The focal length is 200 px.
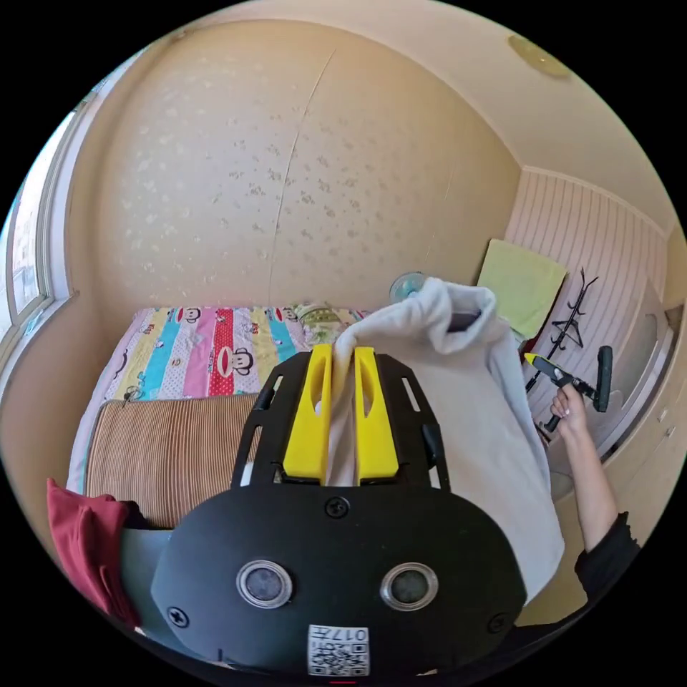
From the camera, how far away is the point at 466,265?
8.004 feet

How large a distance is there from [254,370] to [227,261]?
0.98 metres

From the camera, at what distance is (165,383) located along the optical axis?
0.74 meters

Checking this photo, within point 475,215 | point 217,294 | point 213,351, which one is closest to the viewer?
point 213,351

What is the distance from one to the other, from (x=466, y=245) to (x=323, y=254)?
202.4 cm

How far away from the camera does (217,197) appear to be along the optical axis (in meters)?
1.04

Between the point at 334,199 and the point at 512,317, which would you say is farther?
the point at 512,317

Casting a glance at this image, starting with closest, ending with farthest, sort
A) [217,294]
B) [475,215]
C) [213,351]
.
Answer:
[213,351], [217,294], [475,215]

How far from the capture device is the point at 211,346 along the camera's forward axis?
1.07 meters

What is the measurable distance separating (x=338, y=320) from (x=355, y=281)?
19.85 inches

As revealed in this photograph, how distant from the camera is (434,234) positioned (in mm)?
1970

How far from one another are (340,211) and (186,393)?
67.74 inches

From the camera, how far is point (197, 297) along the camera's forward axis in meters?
1.38

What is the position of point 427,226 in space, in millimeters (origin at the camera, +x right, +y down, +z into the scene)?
(904, -1379, 1884)

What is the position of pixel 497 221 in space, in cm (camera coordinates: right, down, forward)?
(231.3, -198.2, 218.1)

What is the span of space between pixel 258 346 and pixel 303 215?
110.0cm

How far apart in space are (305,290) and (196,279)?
0.95m

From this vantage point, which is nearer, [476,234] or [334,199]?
[334,199]

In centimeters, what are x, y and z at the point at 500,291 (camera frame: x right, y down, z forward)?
(222.8, -85.6, 233.4)

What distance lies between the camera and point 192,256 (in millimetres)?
1194

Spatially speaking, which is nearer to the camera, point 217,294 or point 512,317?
point 217,294

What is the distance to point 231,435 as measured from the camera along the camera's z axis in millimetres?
670

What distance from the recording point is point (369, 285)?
200.9cm
